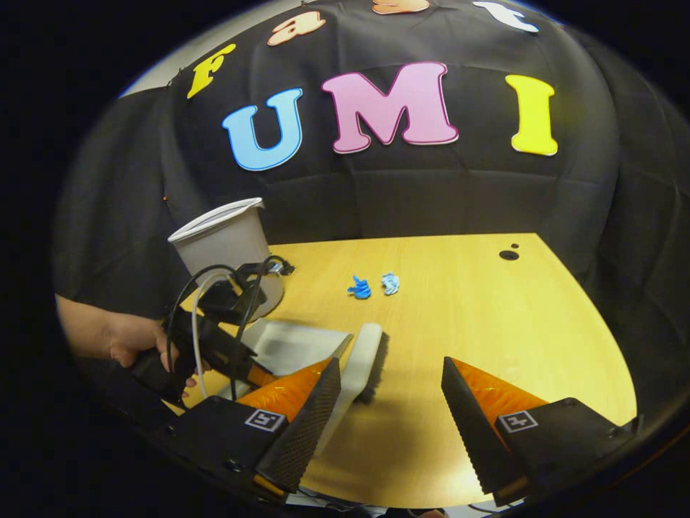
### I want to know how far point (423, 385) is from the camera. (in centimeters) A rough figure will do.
It's about 27 cm away.

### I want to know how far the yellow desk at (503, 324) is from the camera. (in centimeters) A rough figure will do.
It's about 32 cm away.

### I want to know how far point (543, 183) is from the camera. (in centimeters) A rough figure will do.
It's about 47 cm away.

